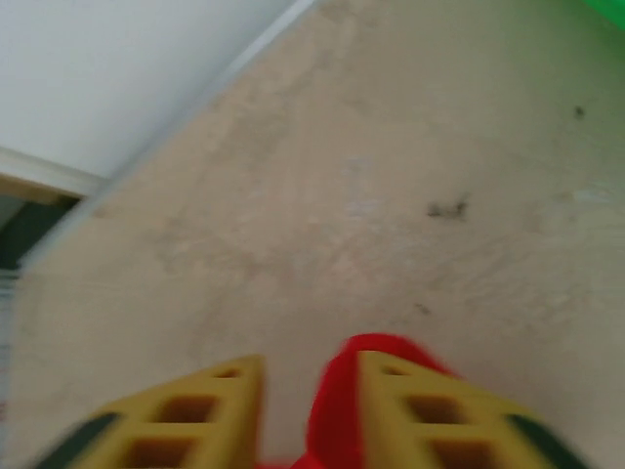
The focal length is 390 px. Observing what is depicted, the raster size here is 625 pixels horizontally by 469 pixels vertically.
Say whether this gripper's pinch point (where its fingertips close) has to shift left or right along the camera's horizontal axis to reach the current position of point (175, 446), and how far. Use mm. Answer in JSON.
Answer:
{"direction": "left", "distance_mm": 22}

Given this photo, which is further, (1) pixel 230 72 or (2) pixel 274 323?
(1) pixel 230 72

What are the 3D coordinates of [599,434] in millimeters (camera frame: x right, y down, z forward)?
(157, 110, 207)

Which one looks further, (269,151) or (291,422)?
(269,151)

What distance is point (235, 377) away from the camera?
7.8 centimetres

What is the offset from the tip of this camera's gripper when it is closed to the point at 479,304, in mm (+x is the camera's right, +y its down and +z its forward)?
(112, 14, 161)

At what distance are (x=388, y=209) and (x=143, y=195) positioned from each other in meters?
0.37

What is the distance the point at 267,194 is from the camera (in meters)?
0.39

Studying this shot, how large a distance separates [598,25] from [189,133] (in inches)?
16.55

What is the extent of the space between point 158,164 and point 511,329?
46.2 cm

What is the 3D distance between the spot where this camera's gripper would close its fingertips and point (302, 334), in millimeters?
245

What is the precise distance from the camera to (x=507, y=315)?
0.800 ft

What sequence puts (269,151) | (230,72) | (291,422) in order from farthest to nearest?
1. (230,72)
2. (269,151)
3. (291,422)

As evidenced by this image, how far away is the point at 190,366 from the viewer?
40.5cm

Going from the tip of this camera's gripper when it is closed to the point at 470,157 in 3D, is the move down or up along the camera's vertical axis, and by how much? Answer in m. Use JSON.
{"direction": "up", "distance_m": 0.088}

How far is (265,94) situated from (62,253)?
468 mm

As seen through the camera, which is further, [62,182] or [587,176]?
[62,182]

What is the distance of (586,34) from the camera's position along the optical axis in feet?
0.81

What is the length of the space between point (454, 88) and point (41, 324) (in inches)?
27.97

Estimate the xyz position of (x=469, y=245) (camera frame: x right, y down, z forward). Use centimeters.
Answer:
(11.0, 0.9, 26.6)

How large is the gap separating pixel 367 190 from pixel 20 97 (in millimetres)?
508

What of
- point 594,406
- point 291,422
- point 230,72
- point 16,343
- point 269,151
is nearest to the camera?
point 594,406

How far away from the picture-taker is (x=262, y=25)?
0.52 m

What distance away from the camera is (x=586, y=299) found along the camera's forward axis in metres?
0.22

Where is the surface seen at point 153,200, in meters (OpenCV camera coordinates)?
(-0.208, -0.042, 0.511)

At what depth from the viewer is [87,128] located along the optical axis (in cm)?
59.8

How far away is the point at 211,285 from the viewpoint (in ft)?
1.35
